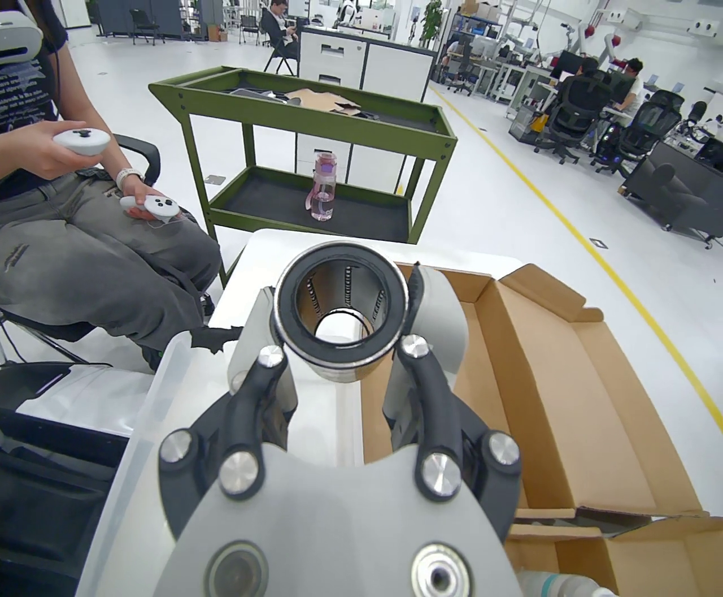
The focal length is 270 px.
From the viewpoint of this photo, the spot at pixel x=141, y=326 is 2 ft away.
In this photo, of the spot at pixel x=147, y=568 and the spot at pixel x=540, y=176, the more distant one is the spot at pixel x=540, y=176.
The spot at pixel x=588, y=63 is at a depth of 9 ft.
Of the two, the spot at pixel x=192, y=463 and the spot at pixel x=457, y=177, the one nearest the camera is the spot at pixel x=192, y=463.
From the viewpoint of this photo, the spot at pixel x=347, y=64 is 5 ft away.
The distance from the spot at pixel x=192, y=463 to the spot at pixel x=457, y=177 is 9 ft.
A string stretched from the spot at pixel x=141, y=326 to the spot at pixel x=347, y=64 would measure 6 ft.
